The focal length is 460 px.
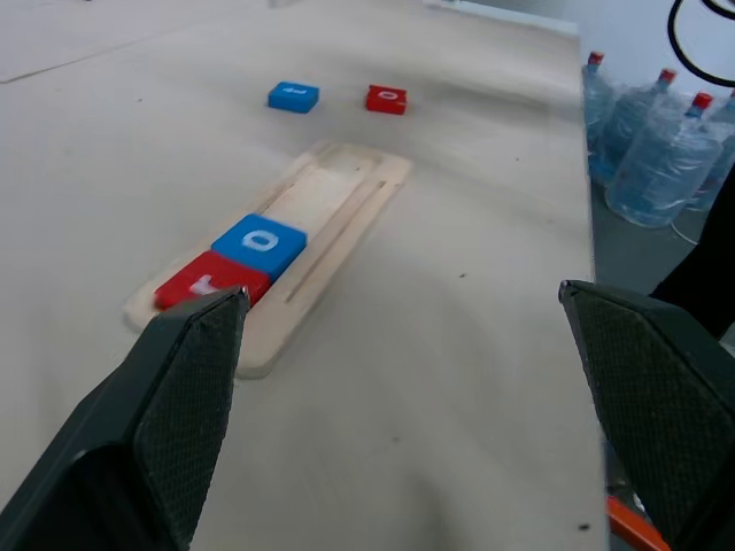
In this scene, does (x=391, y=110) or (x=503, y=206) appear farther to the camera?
(x=391, y=110)

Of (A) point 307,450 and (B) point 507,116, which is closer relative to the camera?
(A) point 307,450

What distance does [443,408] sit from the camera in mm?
152

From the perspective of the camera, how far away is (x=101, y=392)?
6.3 centimetres

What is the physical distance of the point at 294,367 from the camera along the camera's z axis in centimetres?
15.6

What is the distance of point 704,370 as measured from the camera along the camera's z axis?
63 mm

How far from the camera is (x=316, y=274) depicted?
18.7 centimetres

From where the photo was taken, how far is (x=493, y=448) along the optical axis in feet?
0.470

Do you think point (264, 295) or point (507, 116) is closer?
point (264, 295)

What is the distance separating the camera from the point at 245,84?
0.339m

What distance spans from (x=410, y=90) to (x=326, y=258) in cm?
23.7

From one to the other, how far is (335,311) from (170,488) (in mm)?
117

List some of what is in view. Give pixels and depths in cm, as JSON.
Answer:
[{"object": "blue block", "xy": [292, 96], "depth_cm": 31.0}, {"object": "red block", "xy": [385, 101], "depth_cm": 32.8}]

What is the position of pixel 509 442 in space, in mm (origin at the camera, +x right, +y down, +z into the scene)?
(44, 54, 145)

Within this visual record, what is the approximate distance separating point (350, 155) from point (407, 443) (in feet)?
0.606

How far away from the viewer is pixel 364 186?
0.813 feet

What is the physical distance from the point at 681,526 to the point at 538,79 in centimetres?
46.3

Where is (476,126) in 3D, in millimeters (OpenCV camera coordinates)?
(77, -112, 334)
